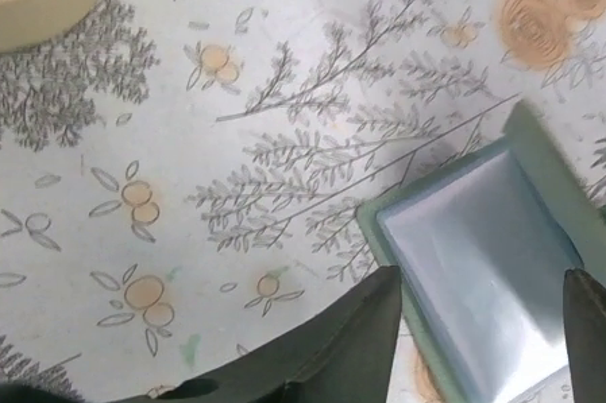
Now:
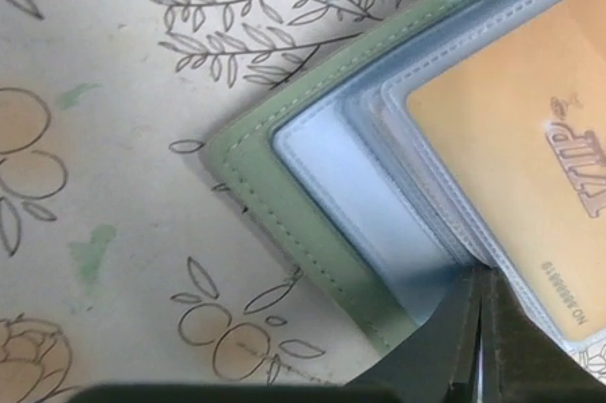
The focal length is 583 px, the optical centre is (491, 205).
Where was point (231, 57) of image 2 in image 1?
[244, 236]
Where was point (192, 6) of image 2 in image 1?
[221, 216]
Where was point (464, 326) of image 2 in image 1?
on the gripper
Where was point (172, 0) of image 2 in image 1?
[211, 216]
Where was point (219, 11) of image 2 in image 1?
[234, 215]
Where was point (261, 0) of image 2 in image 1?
[255, 204]
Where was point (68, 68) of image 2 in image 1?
[168, 261]
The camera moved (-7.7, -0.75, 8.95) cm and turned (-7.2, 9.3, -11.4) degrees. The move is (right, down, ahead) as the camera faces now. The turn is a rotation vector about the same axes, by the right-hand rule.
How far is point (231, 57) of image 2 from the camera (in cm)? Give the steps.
In image 1: (244, 236)
Lens distortion: small
Corrected for the turn = (244, 236) rotated by (7.2, -9.3, 11.4) degrees = (127, 98)
Parallax in x = 127 − 231 = -104 px
Pixels from centre = 127 − 491 = -364 px
Depth = (focal length × move right − pixels from centre × move ahead) / parallax = (583 × (-7.7) − (-364) × 8.95) / (-104) = (-4489.1 − (-3257.8)) / (-104) = -1231.3 / (-104) = 11.8 cm
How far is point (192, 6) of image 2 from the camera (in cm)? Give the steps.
In image 1: (221, 216)
Lens distortion: small
Corrected for the turn = (221, 216) rotated by (7.2, -9.3, 11.4) degrees = (103, 71)
Parallax in x = 103 − 192 = -89 px
Pixels from centre = 103 − 491 = -388 px
Depth = (focal length × move right − pixels from centre × move ahead) / parallax = (583 × (-7.7) − (-388) × 8.95) / (-89) = (-4489.1 − (-3472.6)) / (-89) = -1016.5 / (-89) = 11.4 cm
